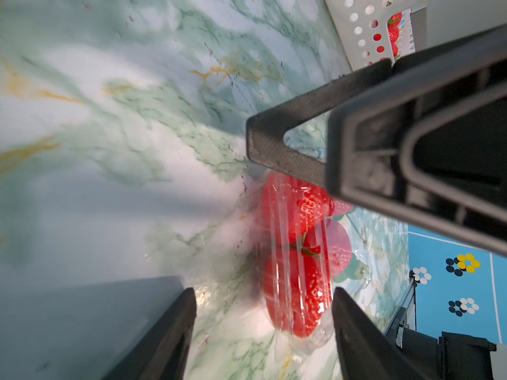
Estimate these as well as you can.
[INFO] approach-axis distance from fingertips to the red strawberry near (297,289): 14 millimeters
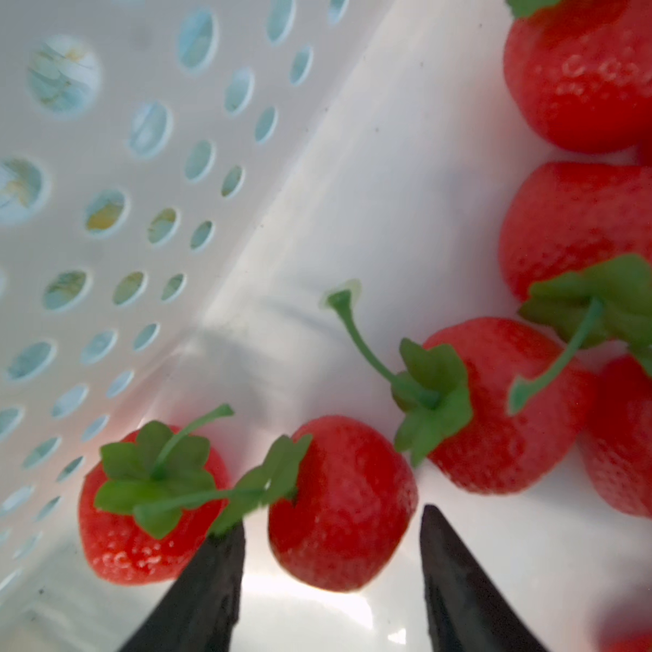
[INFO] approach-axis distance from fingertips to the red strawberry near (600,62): 24 millimeters
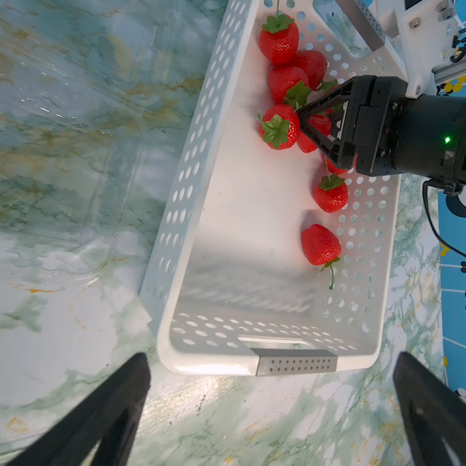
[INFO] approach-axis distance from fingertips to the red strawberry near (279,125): 188 millimeters
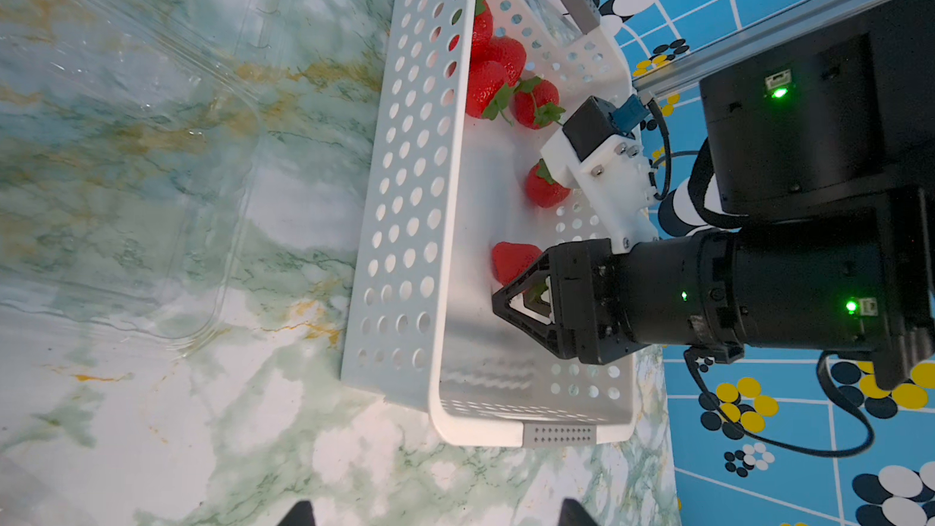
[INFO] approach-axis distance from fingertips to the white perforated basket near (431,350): 70 millimeters
